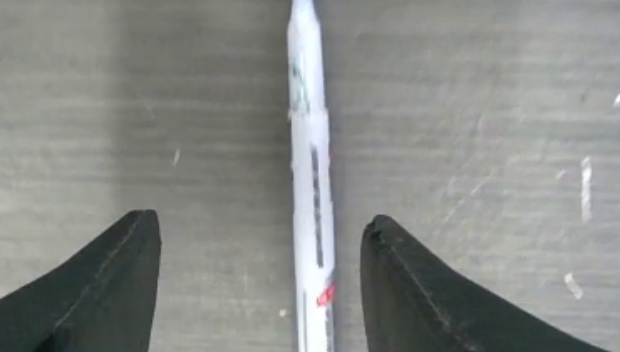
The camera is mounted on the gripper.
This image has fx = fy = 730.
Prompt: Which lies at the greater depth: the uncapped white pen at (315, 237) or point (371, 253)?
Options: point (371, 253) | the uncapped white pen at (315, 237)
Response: the uncapped white pen at (315, 237)

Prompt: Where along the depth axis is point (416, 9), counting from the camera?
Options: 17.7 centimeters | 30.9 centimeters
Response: 17.7 centimeters

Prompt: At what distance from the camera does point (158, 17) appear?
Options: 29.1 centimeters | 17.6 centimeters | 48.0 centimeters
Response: 17.6 centimeters

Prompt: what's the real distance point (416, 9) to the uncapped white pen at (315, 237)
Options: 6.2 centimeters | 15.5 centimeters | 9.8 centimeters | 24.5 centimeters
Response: 6.2 centimeters

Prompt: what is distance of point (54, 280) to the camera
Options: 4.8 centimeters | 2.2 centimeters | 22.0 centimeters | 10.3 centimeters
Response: 10.3 centimeters

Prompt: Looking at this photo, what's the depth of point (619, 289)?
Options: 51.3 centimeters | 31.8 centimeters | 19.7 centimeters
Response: 19.7 centimeters

